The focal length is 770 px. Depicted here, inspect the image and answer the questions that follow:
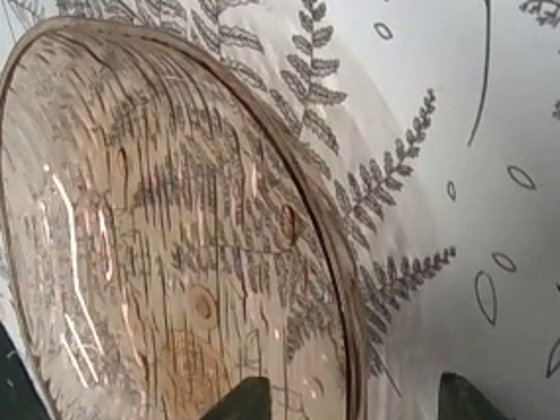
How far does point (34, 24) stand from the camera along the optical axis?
24.0 centimetres

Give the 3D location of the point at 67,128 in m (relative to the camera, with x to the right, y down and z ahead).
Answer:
(-0.062, -0.023, 0.240)

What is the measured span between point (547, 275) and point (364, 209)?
0.136 feet

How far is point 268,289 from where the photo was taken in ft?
0.605

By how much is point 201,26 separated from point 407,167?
0.064 meters

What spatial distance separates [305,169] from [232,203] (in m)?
0.028

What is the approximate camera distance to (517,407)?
13.6cm

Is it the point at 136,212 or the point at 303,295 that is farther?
the point at 136,212

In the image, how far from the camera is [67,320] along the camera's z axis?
274 millimetres

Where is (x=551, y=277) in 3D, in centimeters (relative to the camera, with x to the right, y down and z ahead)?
(4.5, 1.1, 12.5)

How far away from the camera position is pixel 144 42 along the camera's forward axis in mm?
199

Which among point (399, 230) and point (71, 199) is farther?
point (71, 199)

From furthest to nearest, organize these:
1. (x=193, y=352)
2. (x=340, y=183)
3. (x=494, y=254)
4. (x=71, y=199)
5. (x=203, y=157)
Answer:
(x=71, y=199) → (x=193, y=352) → (x=203, y=157) → (x=340, y=183) → (x=494, y=254)

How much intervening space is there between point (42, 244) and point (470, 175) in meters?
0.183

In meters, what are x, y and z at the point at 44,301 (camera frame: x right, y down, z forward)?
(-0.084, 0.033, 0.286)

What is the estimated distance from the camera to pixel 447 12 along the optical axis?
0.130 m

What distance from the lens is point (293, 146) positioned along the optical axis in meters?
0.166

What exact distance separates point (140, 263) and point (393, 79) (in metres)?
0.112

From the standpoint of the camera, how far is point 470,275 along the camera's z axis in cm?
13.8

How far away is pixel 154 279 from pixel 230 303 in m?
0.035

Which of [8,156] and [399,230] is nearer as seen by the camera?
[399,230]

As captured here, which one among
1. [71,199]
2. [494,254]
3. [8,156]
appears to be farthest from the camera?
[8,156]

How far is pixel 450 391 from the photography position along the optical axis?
0.126 m
